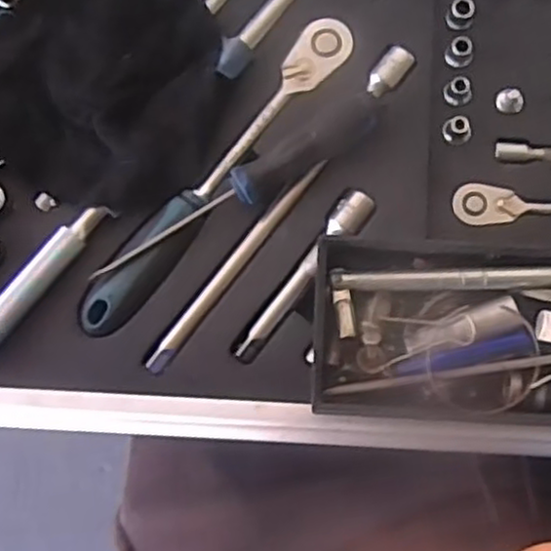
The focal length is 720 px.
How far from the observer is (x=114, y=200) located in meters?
0.434

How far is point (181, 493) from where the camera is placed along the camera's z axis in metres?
0.452

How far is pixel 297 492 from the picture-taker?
0.433m

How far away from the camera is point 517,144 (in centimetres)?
43.4

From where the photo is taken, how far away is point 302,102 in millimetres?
450

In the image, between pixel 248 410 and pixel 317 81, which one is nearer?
pixel 248 410

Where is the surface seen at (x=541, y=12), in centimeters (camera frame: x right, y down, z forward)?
(16.7, -16.5, 44.1)

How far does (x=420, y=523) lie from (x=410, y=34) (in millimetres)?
295

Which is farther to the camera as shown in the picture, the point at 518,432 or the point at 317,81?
the point at 317,81

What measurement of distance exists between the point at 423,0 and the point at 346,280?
0.196 metres

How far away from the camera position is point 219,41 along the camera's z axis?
1.454 feet

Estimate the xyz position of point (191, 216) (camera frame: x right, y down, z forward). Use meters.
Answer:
(-0.050, -0.036, 0.431)

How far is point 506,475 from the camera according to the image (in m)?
0.404

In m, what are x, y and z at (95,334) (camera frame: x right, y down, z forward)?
(-0.106, 0.034, 0.426)

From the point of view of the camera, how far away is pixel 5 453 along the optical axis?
1.332 metres

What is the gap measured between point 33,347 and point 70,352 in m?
0.022

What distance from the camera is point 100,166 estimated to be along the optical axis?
43.7cm

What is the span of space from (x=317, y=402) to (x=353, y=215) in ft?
0.384

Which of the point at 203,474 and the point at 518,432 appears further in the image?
the point at 203,474

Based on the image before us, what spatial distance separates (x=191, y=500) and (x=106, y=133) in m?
0.231

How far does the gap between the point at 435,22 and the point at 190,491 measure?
1.087 ft
